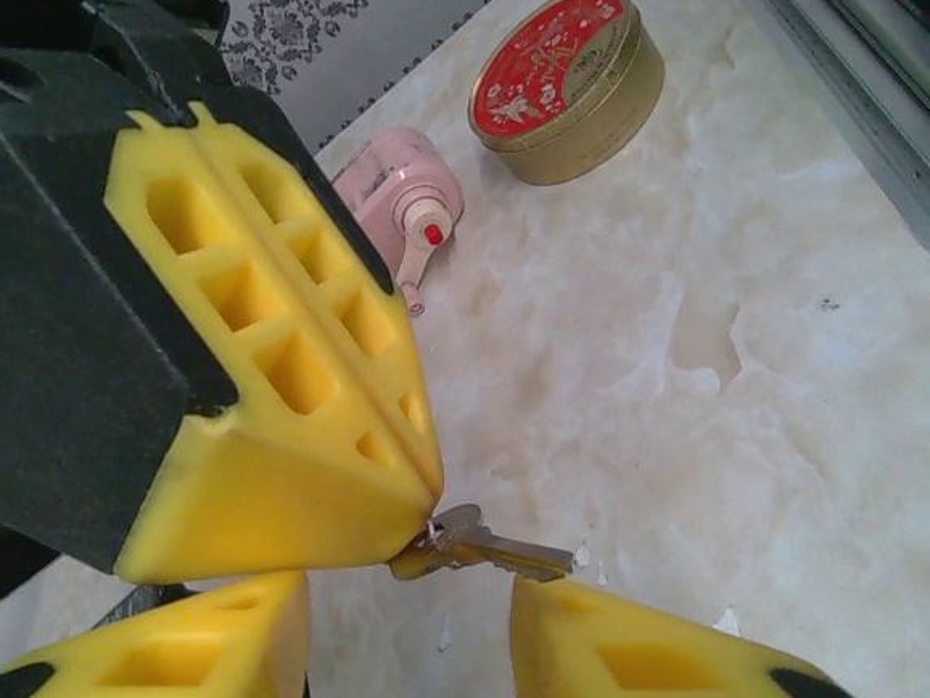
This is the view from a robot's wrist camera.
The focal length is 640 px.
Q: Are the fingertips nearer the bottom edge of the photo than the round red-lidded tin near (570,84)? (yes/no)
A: Yes.
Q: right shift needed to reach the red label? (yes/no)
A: Yes.
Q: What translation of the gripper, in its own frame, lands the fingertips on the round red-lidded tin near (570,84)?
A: 7.8 cm to the right; 6.3 cm up; 26.9 cm forward.
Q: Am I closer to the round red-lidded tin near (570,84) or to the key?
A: The key.
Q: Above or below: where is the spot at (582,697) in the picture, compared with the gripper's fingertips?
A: Below.
